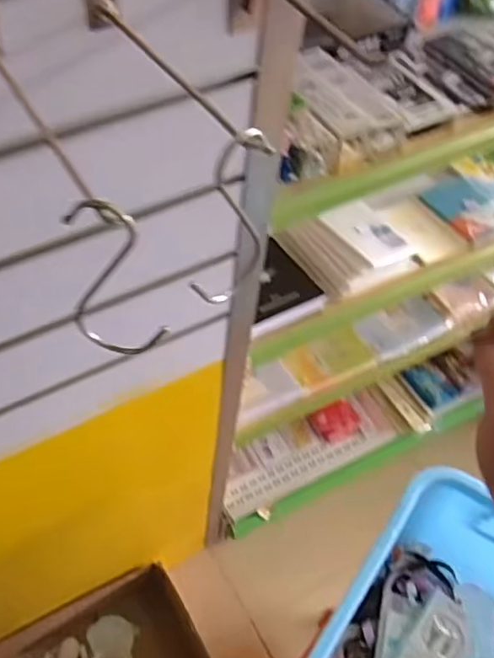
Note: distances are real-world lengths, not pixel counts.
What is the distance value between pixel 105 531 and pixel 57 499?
0.150 m

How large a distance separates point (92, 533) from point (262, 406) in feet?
1.468

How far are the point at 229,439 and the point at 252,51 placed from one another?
26.71 inches

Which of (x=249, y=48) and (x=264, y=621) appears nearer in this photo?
(x=249, y=48)

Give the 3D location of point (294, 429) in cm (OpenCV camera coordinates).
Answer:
(11.6, 25.1, 153.2)

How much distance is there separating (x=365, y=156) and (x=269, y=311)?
0.941 ft

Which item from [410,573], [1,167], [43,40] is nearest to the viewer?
[43,40]

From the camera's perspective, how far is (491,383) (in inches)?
15.11

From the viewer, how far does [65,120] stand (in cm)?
44.7

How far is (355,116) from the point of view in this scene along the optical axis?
74.4 cm

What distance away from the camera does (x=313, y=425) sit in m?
1.516

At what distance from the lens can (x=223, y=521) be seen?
4.638 feet

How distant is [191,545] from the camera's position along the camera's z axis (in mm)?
1367

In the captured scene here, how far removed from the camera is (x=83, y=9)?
409 mm

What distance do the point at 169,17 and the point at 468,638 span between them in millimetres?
922

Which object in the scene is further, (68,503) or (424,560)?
(68,503)

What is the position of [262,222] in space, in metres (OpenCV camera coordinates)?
(0.015, -0.111, 0.665)

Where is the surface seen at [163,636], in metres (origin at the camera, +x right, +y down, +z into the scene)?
(-0.178, 0.665, 1.276)

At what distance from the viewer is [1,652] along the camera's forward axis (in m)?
1.214

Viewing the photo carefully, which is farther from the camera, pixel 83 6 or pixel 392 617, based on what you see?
pixel 392 617

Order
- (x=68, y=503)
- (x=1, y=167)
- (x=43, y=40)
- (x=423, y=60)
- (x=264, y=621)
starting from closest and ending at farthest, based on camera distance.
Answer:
(x=43, y=40), (x=1, y=167), (x=423, y=60), (x=68, y=503), (x=264, y=621)

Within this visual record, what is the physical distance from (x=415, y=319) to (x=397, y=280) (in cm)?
32.8

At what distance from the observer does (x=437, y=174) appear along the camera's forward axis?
120.3cm
